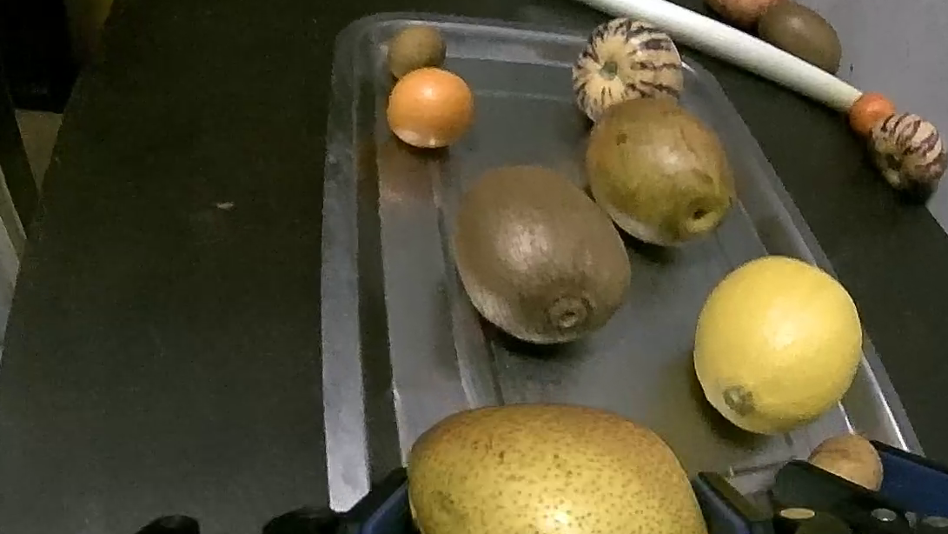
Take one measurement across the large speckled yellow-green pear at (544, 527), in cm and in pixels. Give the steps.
True size ≈ 5.7 cm
Edges: (414, 527), (706, 527)
Apparent size = 706 - 414 = 292 px
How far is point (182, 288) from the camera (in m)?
0.186
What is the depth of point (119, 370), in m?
0.163
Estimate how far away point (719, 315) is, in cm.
19.2
